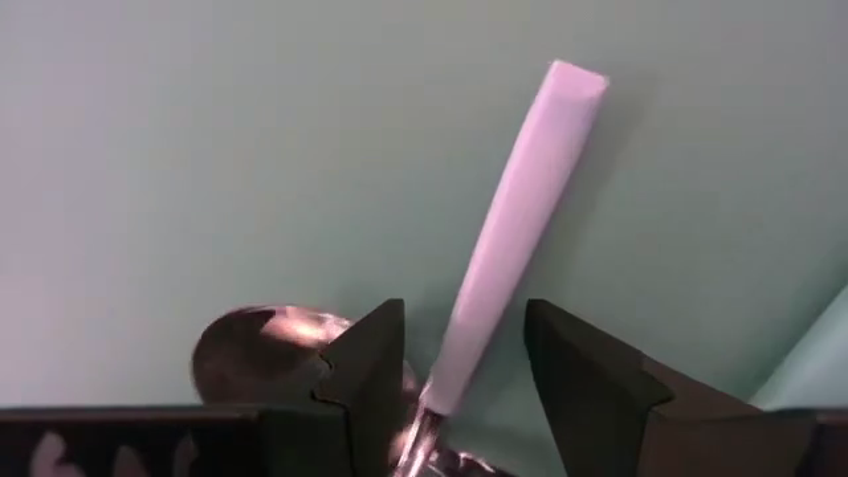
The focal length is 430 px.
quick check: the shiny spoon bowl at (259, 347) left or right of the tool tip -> Left.
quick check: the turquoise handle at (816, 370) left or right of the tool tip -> Right.
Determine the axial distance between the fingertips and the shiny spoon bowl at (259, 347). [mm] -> 6 mm.
